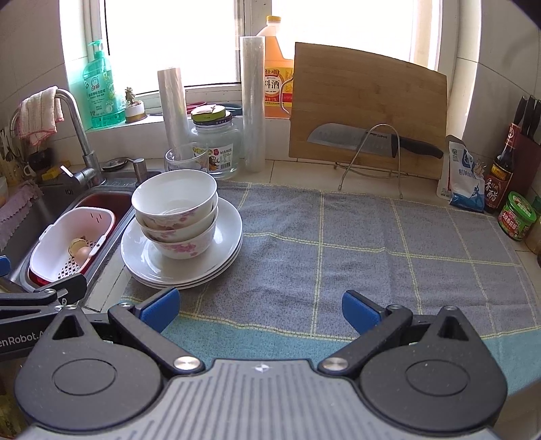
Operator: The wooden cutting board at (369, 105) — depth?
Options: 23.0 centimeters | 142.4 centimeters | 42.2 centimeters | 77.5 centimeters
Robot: 42.2 centimeters
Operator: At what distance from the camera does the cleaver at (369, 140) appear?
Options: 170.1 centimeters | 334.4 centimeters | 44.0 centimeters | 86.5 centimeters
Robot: 44.0 centimeters
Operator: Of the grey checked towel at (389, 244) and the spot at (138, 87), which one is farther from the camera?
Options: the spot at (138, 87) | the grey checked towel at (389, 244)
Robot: the spot at (138, 87)
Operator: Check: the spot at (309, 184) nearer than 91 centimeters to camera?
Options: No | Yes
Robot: Yes
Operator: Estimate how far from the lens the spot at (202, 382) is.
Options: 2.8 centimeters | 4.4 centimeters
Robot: 4.4 centimeters
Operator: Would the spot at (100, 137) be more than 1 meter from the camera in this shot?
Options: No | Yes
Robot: No
